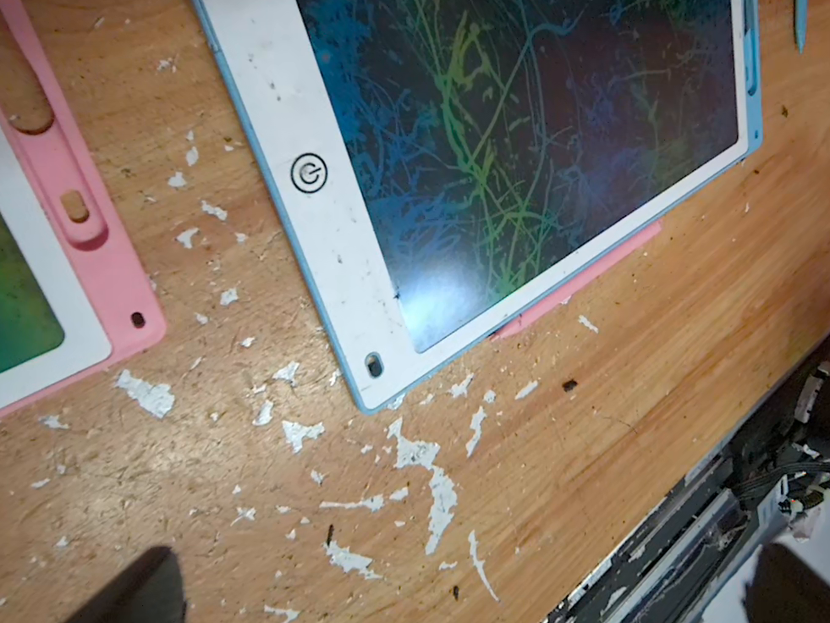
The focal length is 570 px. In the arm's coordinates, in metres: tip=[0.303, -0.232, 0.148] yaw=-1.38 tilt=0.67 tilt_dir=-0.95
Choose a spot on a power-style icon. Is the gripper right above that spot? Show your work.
Power-style icon: pixel (307, 174)
Where the gripper would land: (247, 344)
Error right in the picture ≈ 0.023 m
Error up in the picture ≈ 0.054 m
Picture right, in the arm's axes = (cos(yaw), sin(yaw)) = (cos(-1.38), sin(-1.38)) = (0.190, -0.982)
Picture up, in the arm's axes = (-sin(yaw), cos(yaw)) = (0.982, 0.190)
Move = error right * picture right + error up * picture up = 0.023 * (0.190, -0.982) + 0.054 * (0.982, 0.190) = (0.057, -0.012) m
Target = tip + move = (0.303, -0.232) + (0.057, -0.012) = (0.360, -0.244) m
Distance to move = sqrt(0.057^2 + (-0.012)^2) = 0.058 m
Lined up (within 0.02 m)? 0.058 >= 0.02, so no
